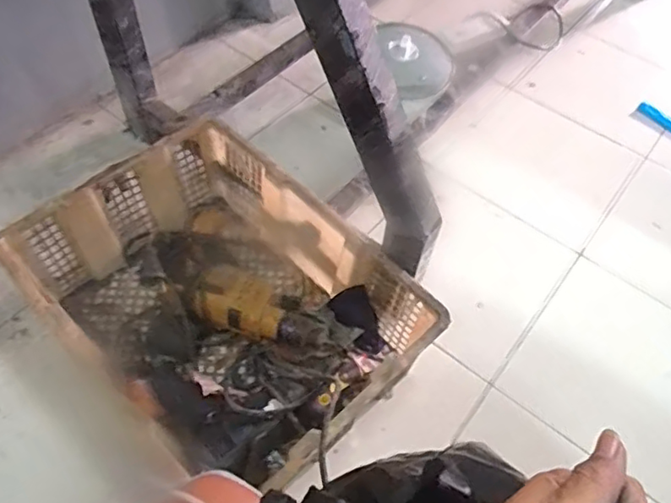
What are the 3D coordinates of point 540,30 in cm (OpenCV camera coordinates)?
(39.8, -42.8, 110.3)

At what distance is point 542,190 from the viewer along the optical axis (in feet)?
3.456

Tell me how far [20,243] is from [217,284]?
0.844 ft

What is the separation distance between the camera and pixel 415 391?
2.632 ft

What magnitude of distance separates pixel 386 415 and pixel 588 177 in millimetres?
597

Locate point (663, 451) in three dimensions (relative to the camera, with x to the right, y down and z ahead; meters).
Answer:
(0.435, 0.264, 0.754)

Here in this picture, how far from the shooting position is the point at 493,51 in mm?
1072

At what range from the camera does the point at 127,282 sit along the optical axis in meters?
0.885

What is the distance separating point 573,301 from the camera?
893 millimetres

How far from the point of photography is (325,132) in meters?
1.090

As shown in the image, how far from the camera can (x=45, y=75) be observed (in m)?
0.963

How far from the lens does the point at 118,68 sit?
914 mm

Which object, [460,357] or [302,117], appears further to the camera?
[302,117]

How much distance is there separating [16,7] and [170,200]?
325mm

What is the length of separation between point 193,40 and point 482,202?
2.276 ft

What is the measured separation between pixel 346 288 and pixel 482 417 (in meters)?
0.258

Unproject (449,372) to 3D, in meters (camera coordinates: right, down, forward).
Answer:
(0.163, 0.173, 0.820)

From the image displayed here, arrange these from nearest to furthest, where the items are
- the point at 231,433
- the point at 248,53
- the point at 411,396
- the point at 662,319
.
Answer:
the point at 231,433
the point at 411,396
the point at 662,319
the point at 248,53

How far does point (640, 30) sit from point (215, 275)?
1.217 m

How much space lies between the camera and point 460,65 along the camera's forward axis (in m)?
1.048

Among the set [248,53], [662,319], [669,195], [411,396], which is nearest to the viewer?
[411,396]

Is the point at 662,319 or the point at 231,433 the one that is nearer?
the point at 231,433

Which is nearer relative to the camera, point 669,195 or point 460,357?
point 460,357
